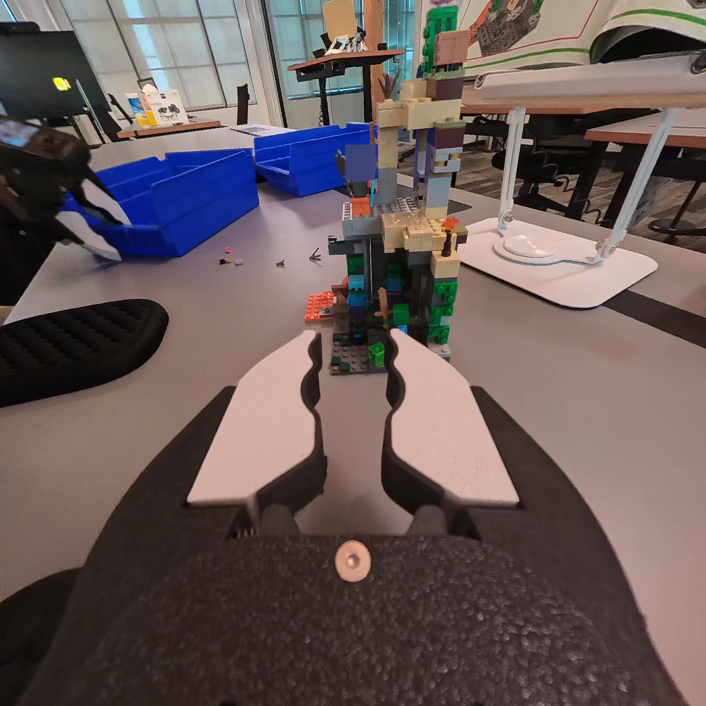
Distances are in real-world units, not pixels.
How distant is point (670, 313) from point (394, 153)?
0.952ft

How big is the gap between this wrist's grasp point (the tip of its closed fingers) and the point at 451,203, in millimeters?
529

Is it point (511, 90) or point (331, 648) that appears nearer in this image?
point (331, 648)

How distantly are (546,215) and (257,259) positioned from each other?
45.8cm

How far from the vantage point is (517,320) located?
0.284 meters

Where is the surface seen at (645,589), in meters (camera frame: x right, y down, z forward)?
(0.131, 0.106, 0.133)

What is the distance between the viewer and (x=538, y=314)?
11.31 inches

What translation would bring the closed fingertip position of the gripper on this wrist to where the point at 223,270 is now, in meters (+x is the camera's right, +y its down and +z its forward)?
(-0.182, -0.107, 0.272)

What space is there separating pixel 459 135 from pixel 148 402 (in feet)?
0.961

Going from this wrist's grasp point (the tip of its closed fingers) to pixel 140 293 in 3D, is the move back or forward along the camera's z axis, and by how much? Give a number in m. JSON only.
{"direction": "forward", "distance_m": 0.237}

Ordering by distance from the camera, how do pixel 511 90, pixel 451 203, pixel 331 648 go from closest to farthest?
1. pixel 331 648
2. pixel 511 90
3. pixel 451 203

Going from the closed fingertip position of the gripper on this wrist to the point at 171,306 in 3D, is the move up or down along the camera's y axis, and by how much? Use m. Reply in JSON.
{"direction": "up", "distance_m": 0.046}

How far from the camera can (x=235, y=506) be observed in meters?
0.062

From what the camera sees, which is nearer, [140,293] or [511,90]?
[511,90]

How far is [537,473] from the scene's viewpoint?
0.222 feet

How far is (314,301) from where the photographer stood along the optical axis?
1.082 feet

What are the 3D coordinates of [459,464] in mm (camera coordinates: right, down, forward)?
(25, 26, 70)

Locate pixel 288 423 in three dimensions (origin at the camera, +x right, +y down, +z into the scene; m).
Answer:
(-0.018, 0.019, 0.081)

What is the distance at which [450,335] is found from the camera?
27.5 cm

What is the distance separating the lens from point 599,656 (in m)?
0.040

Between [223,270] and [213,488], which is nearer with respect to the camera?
[213,488]

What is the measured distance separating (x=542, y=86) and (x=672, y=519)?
1.139 feet

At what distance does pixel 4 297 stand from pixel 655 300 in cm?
162.1

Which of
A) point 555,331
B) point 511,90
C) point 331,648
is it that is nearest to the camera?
point 331,648

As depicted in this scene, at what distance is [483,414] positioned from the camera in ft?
0.274

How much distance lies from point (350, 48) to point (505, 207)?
3.455m

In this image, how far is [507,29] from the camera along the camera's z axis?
0.299 metres
